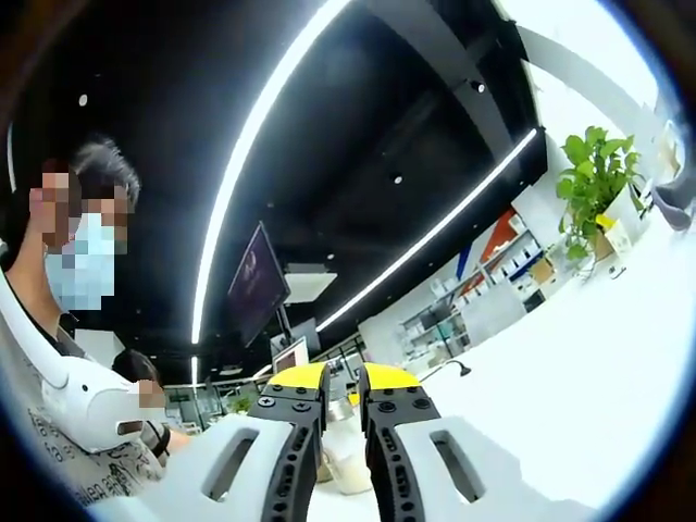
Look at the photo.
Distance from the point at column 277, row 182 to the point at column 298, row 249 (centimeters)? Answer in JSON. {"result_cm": 125.8}
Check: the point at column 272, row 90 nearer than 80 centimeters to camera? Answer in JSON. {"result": false}
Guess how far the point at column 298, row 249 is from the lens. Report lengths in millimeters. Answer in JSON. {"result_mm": 3463}
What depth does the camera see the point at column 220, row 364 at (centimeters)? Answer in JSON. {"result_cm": 498.4}
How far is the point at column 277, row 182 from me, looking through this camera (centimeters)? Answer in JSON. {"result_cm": 243.9}
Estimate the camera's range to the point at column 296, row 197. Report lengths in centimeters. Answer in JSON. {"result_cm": 271.1}
